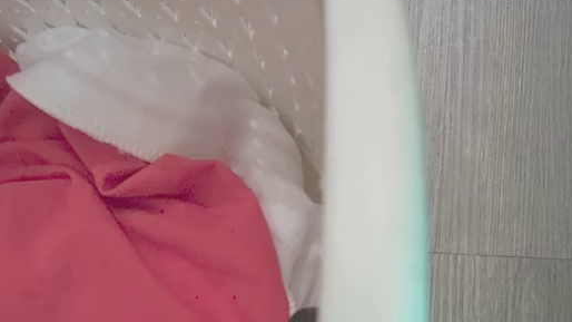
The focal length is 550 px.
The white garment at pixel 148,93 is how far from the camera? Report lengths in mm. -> Looks like 177 mm.
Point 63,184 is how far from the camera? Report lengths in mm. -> Looks like 174 mm.
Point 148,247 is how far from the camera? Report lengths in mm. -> Looks like 170 mm.
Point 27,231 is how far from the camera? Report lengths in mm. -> Looks like 166 mm.
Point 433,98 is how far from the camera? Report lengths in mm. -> Looks like 404 mm.
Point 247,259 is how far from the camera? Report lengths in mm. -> Looks like 166 mm.
